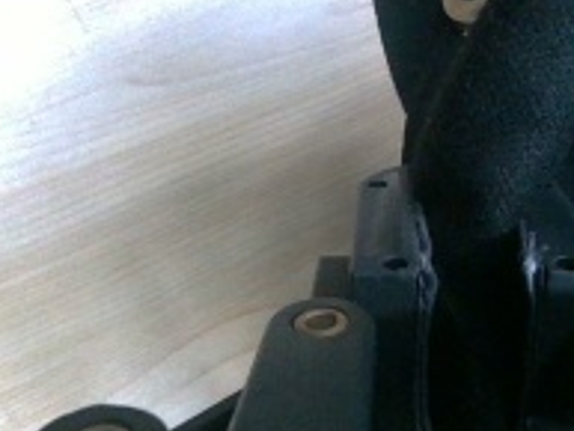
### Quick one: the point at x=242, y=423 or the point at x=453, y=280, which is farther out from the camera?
the point at x=453, y=280

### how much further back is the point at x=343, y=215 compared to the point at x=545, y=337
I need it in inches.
approximately 7.9 inches

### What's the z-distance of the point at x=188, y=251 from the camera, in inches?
approximately 10.1 inches

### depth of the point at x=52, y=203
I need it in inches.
approximately 9.7 inches

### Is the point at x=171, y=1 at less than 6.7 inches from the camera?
nope

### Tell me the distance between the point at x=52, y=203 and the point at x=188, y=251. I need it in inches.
approximately 2.0 inches

